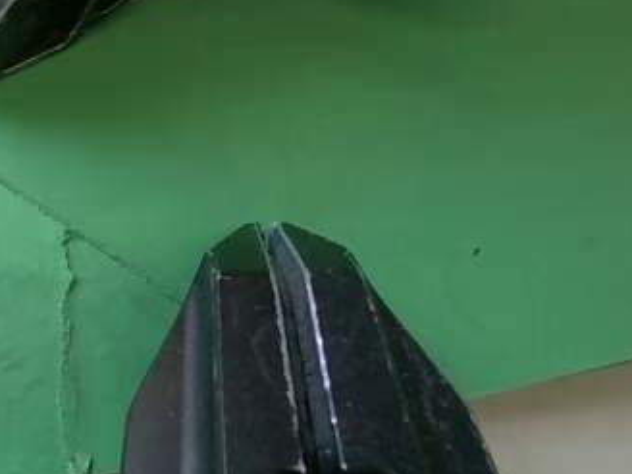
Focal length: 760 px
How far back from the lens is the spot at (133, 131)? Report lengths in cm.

10.3 cm.

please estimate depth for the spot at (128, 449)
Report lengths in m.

0.066 m.

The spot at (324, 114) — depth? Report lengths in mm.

110 mm.

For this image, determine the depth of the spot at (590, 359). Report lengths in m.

0.101 m.

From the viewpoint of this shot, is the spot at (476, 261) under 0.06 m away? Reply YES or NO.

NO.

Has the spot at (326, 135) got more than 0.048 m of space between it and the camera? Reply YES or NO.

YES.

